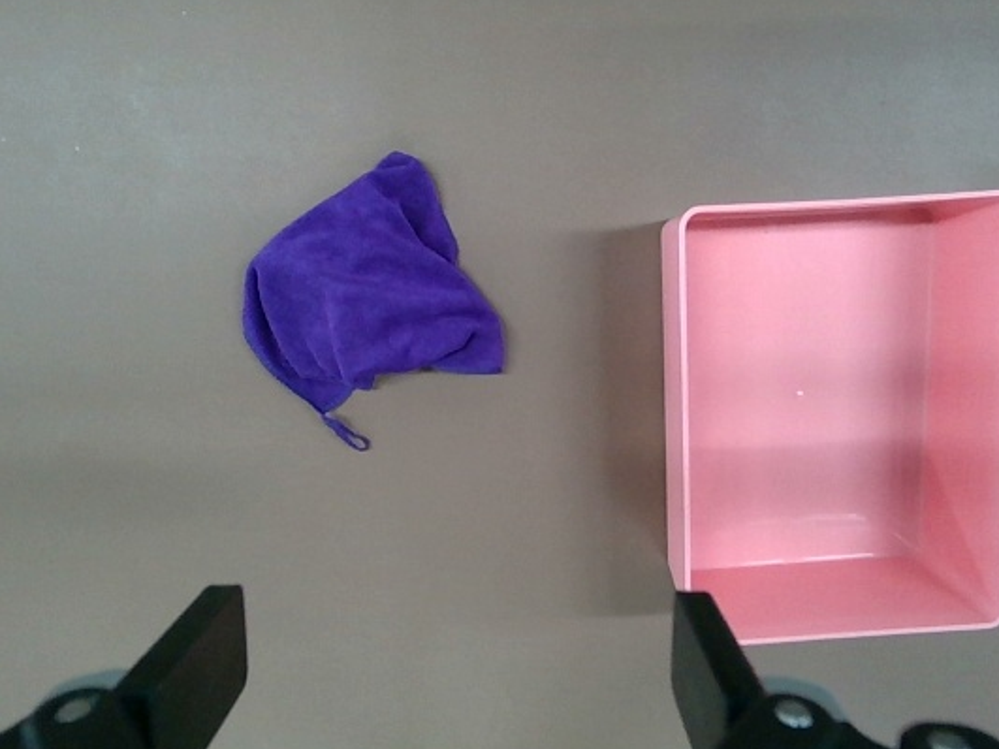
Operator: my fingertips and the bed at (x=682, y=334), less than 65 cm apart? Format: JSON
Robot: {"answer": null}
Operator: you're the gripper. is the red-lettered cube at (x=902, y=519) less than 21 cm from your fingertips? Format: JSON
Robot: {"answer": null}
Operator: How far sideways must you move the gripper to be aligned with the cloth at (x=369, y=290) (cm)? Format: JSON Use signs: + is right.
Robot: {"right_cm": -9.7}
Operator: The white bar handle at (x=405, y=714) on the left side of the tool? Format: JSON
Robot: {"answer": null}
